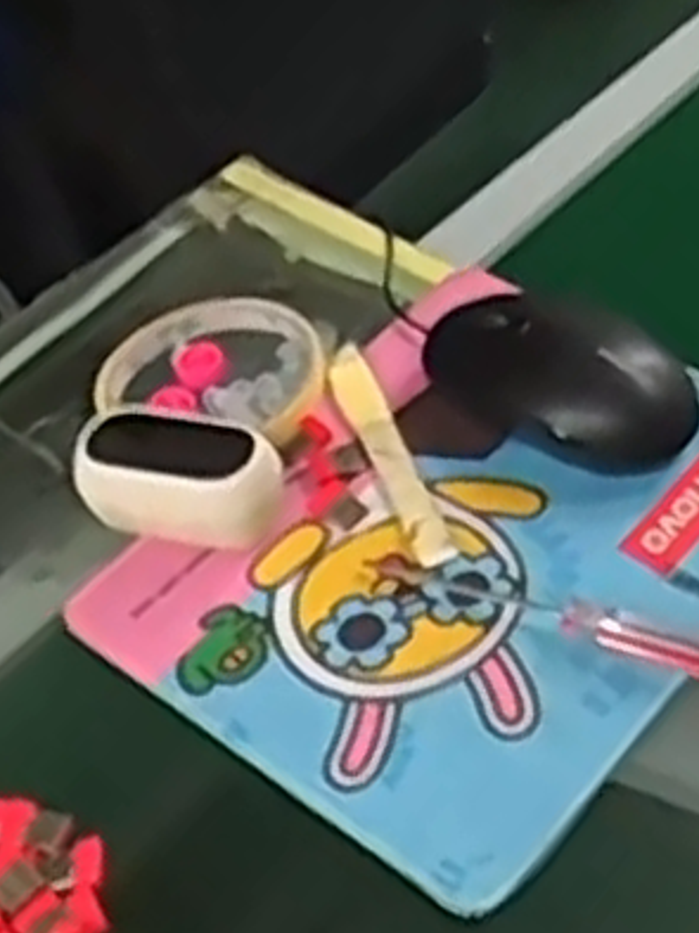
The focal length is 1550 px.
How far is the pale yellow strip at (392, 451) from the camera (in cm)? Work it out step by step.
Edges: (338, 354), (443, 566)
Real size ≈ 8.6 cm
Size in the image = √((443 − 338)² + (566 − 354)²) = 237 px
Distance = focal length × real size / size in the image = 1550 × 8.6 / 237 = 56.2 cm
